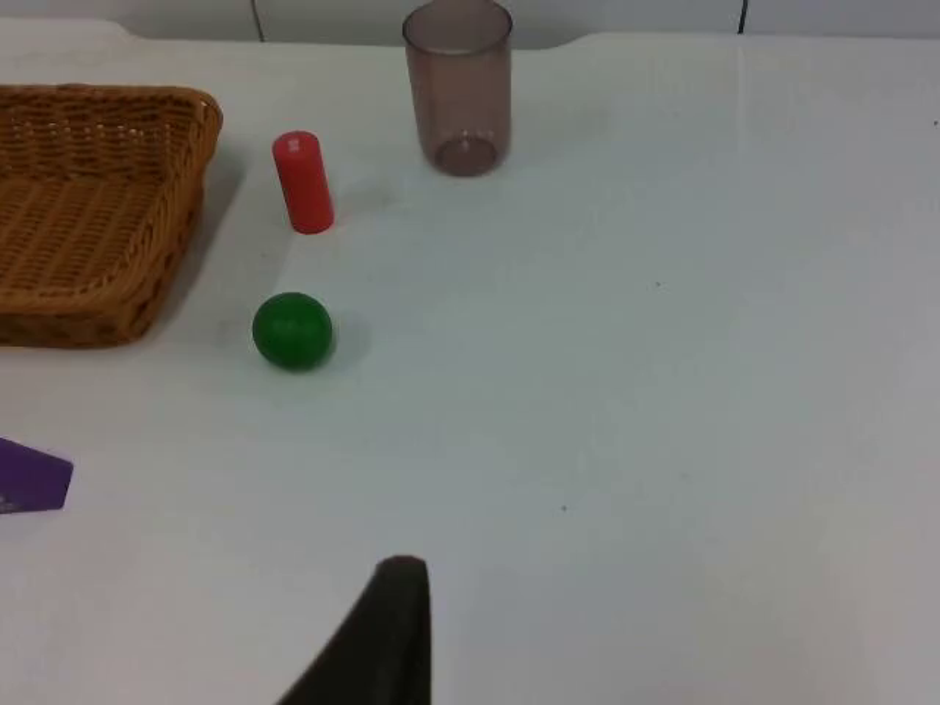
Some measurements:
* **distance from the purple block at (34, 478) to the small red cylinder at (298, 157):** 9.4 in
